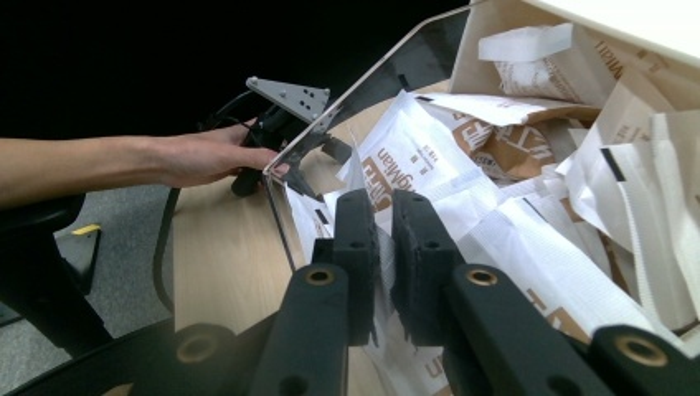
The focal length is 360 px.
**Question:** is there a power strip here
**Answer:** No

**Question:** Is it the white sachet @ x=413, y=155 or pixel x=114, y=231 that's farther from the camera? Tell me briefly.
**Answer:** Pixel x=114, y=231, by depth.

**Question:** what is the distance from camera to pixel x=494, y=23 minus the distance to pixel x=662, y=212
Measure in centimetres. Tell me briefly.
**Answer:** Roughly 6cm.

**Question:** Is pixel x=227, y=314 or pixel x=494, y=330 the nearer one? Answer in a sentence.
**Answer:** I'd say pixel x=494, y=330.

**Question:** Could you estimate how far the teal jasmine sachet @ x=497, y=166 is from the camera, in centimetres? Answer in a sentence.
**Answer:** I can't see the teal jasmine sachet here.

